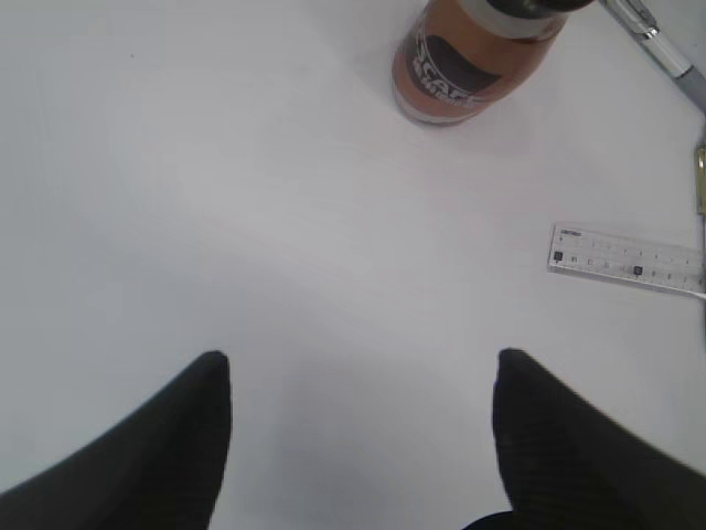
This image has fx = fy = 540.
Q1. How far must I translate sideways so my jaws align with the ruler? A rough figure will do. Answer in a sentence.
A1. The left-right offset of the ruler with respect to the end effector is 16 centimetres right.

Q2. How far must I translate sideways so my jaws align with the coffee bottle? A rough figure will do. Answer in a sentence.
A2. The left-right offset of the coffee bottle with respect to the end effector is 4 centimetres right.

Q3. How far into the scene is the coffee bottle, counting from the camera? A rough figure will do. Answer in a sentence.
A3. From the lens, the coffee bottle is about 23 centimetres away.

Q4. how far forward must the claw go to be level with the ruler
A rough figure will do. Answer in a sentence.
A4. Moving straight along its axis, the tool tip reaches the level of the ruler after 21 centimetres.

